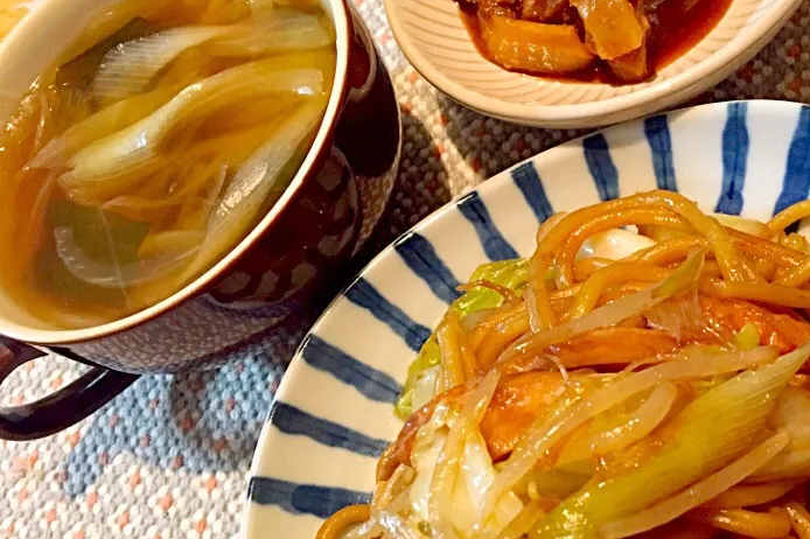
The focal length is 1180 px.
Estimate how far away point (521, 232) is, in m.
0.339
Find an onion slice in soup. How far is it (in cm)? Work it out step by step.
Location: (183, 113)
Opposite edges: (62, 179), (316, 69)
Span in the image = √((316 - 62)² + (179 - 69)²) = 277 px
Physical span ≈ 7.6 cm
Depth = focal length · physical span / span in the image = 1180 · 7.6 / 277 = 32.4 cm
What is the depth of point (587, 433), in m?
0.265
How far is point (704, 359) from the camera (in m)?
0.266
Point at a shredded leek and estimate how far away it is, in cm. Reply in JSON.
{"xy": [664, 469], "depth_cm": 25.8}
